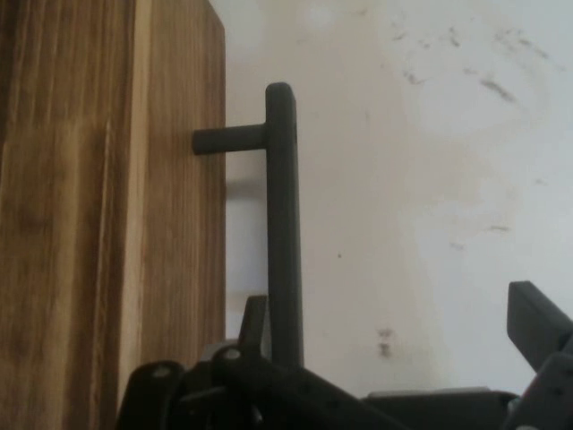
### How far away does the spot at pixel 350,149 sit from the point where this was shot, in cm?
33.8

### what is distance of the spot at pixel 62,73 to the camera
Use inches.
9.2

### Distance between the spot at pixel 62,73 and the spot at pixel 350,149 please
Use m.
0.173

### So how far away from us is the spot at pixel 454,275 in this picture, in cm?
30.8

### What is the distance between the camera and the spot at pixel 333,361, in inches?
12.3

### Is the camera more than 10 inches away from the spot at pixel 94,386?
No

